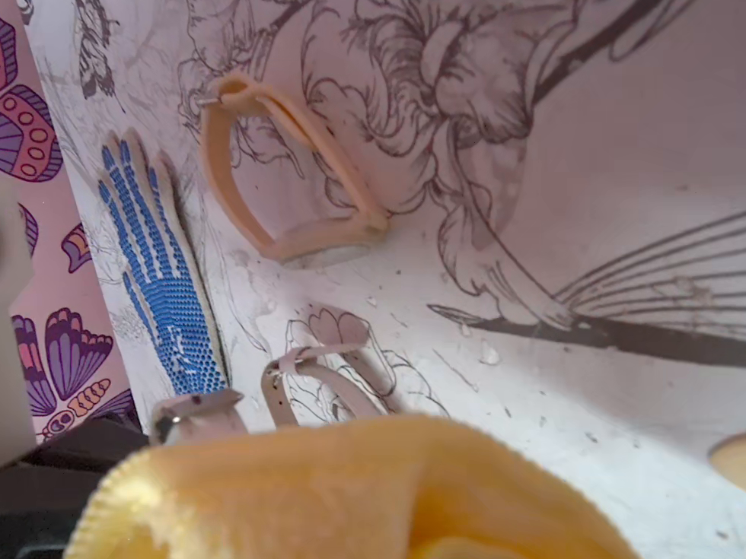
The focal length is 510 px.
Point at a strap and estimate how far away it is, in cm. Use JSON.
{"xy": [324, 241], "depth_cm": 15.3}
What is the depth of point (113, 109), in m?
0.308
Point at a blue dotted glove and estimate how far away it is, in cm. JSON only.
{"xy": [172, 305], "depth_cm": 32.9}
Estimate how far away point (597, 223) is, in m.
0.114
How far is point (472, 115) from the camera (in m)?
0.128
